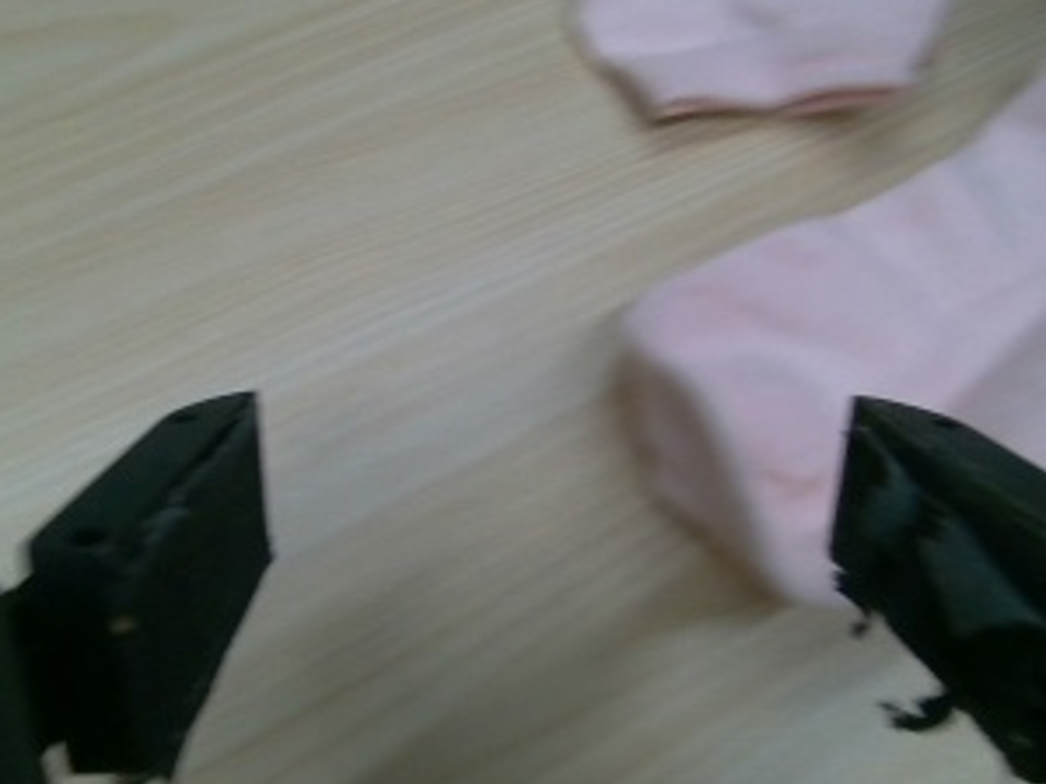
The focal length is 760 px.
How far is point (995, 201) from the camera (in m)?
0.18
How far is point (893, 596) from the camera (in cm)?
8.3
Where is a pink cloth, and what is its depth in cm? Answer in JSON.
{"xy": [715, 43], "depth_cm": 18.9}
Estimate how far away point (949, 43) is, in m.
0.20
